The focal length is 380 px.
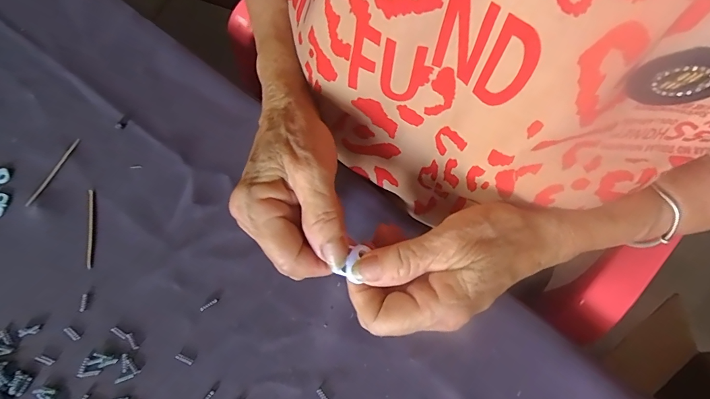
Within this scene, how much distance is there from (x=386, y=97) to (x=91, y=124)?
0.817ft

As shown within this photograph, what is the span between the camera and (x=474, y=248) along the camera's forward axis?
0.199 meters

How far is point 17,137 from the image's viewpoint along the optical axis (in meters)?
0.303

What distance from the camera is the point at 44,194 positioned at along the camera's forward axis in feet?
0.948

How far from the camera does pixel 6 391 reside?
23.9 centimetres

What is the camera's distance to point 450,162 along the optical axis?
23.5 cm

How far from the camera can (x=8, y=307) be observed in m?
0.258

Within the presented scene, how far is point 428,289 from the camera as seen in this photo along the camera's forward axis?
8.00 inches

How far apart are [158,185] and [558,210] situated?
0.922 feet

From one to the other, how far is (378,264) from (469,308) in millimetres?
52

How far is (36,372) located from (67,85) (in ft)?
0.734

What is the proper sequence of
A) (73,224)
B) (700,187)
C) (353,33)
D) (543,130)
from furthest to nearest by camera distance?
(73,224) → (700,187) → (353,33) → (543,130)

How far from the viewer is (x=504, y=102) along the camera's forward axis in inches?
7.26

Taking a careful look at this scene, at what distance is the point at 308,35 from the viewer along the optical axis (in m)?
0.228

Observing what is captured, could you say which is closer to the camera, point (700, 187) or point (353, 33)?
point (353, 33)

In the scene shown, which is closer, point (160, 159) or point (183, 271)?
point (183, 271)

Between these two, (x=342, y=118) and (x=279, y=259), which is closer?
(x=279, y=259)

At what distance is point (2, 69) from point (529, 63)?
1.344 feet

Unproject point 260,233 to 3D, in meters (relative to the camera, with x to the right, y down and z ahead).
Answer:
(-0.052, 0.019, 0.209)

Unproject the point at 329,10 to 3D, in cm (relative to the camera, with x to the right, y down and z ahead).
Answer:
(-1.3, -9.9, 20.1)

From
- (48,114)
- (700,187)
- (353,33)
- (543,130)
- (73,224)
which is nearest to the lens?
(543,130)

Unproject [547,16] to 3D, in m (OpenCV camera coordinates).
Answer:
(0.075, -0.071, 0.150)

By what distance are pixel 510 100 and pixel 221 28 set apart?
110.5 centimetres
